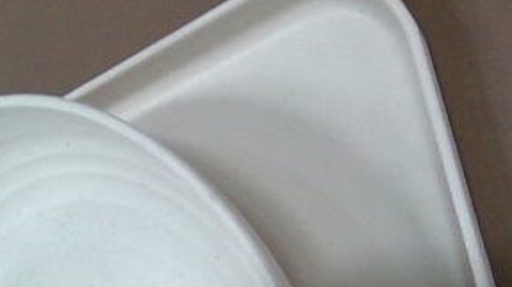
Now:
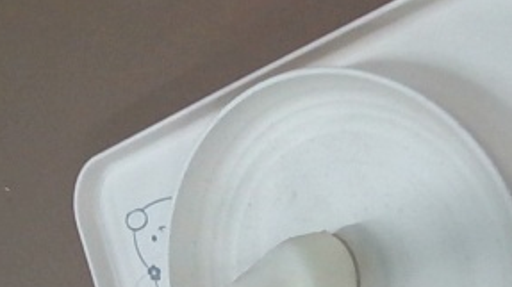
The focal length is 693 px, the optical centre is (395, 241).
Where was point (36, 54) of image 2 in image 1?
out of view
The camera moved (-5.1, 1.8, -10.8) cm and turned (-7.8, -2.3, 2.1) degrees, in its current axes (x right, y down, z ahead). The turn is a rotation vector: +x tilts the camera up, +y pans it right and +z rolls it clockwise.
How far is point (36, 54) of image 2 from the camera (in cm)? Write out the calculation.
Same point in image 1: out of view, so can't triangulate
Depth ≈ 42.9 cm
